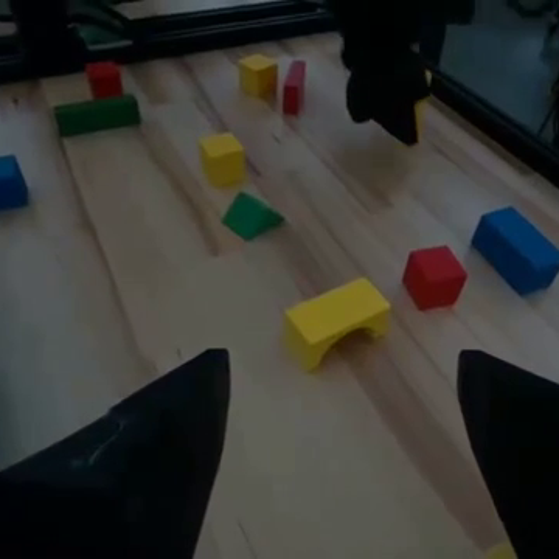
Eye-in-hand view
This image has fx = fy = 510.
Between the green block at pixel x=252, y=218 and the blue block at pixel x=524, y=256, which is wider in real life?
the blue block

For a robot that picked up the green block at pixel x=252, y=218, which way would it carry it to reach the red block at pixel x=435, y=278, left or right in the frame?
right

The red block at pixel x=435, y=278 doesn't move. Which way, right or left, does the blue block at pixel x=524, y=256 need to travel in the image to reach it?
left

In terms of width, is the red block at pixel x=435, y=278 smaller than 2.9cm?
no

